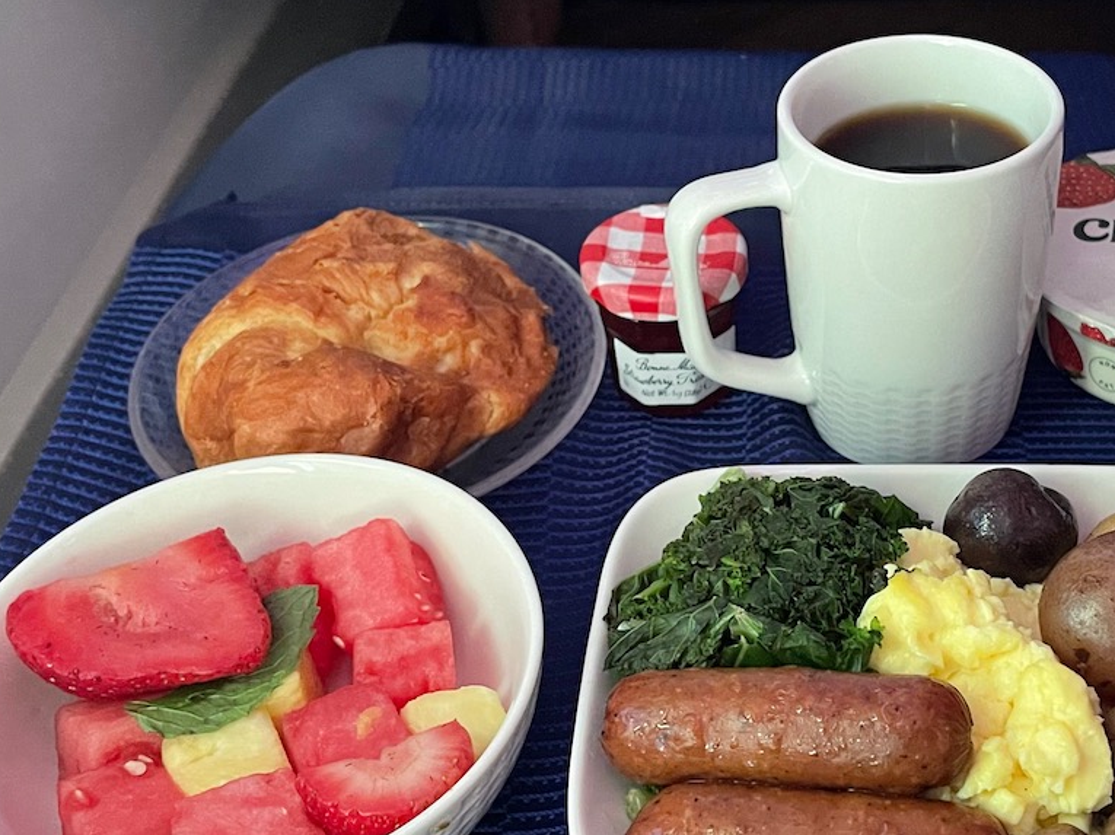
> I'm curious how wide the white coffee mug is. I need it in m.
Just about 0.101 metres.
> Find the real distance, not the image one, between the white coffee mug at pixel column 894, row 249 and the glass plate at pixel column 467, row 465. I need it in m.
Straight line: 0.148 metres.
> Report the longest visible dimension of the glass plate at pixel column 467, row 465. I need it in m.
Roughly 0.140 metres.
